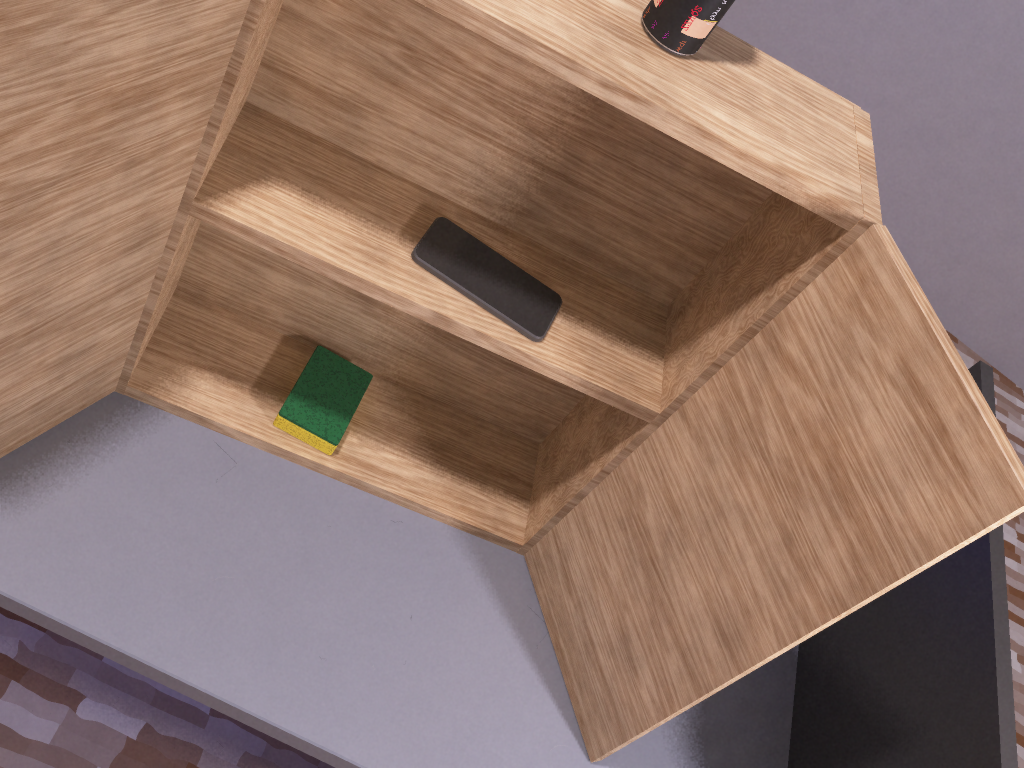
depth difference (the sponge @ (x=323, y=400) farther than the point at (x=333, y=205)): 20.6 centimeters
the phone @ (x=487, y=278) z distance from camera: 104.9 centimeters
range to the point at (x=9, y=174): 72.6 centimeters
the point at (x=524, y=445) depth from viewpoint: 136.3 centimeters
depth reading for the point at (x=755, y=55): 92.3 centimeters
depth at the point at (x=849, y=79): 337.5 centimeters
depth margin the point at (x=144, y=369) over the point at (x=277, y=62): 17.0 centimeters
